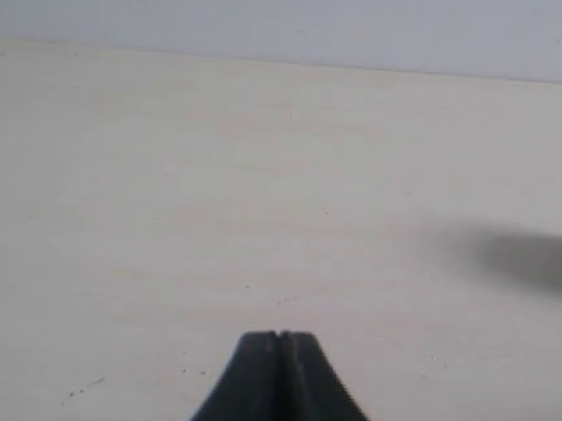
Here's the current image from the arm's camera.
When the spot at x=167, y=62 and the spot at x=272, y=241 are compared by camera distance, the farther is the spot at x=167, y=62.
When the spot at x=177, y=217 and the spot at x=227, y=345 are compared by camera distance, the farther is the spot at x=177, y=217.
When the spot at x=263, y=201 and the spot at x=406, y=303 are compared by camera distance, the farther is the spot at x=263, y=201.
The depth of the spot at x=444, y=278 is 40.7 centimetres.
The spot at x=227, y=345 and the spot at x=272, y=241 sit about 9.6 centimetres from each other.
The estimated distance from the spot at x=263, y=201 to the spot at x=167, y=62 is 26.3 centimetres.
